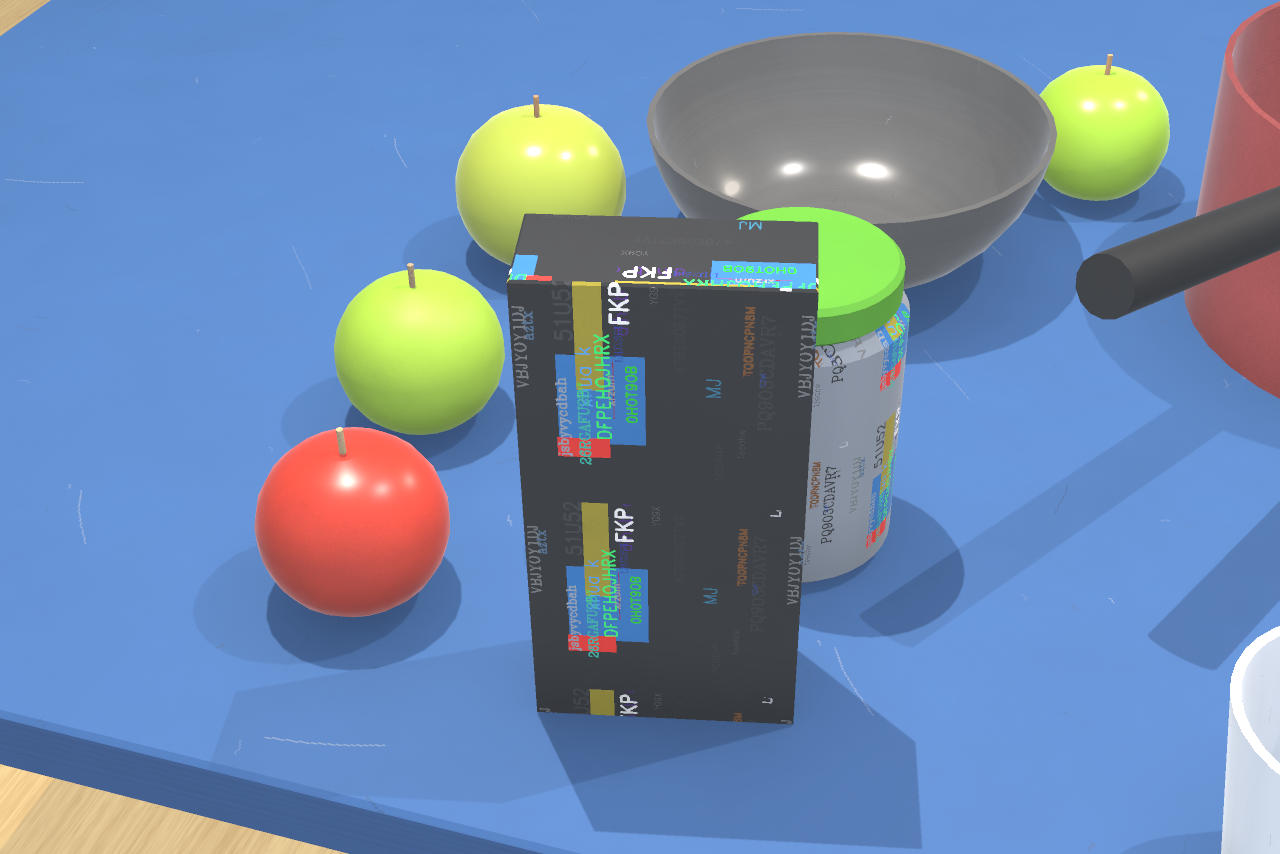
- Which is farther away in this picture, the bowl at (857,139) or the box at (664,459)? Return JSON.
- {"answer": "bowl"}
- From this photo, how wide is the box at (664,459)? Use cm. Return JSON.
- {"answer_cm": 8.7}
